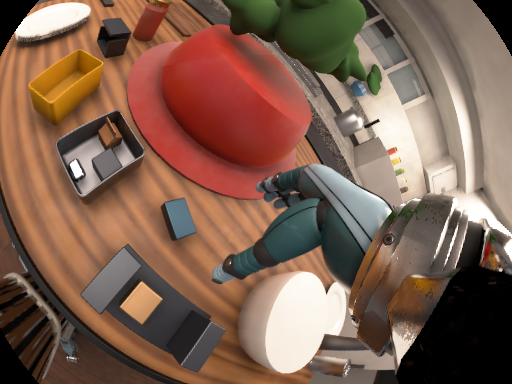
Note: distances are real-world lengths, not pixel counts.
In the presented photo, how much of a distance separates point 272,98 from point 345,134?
168.4cm

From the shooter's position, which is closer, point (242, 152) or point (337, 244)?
point (337, 244)

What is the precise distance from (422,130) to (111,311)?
302.9 cm

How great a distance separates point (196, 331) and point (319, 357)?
0.481 m

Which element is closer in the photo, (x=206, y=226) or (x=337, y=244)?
(x=337, y=244)

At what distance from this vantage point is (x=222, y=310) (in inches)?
10.28

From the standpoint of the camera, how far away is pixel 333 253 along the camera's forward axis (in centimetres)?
6.2

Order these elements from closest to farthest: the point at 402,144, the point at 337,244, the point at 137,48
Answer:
the point at 337,244 → the point at 137,48 → the point at 402,144

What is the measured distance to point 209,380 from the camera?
0.175 m

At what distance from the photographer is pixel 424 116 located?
1405 mm

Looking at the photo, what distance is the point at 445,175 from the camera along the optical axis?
1389mm

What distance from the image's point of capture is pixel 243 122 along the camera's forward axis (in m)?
0.292

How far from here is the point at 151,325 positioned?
167 mm

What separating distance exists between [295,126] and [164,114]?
271mm

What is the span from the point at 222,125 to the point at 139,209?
0.653 feet

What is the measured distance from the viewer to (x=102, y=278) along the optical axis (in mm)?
112

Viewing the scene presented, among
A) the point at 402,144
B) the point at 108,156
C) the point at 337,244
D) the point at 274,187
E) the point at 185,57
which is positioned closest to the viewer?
the point at 337,244

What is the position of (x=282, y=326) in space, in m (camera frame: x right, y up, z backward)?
(0.046, -0.235, -0.240)

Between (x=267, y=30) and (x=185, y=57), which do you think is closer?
(x=267, y=30)

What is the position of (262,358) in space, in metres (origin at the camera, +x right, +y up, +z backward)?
(0.011, -0.279, -0.198)

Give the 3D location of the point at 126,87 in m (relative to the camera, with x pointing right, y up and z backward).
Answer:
(-0.271, 0.219, -0.248)

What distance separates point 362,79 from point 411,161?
235.2 centimetres

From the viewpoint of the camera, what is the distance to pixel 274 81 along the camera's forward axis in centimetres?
34.6
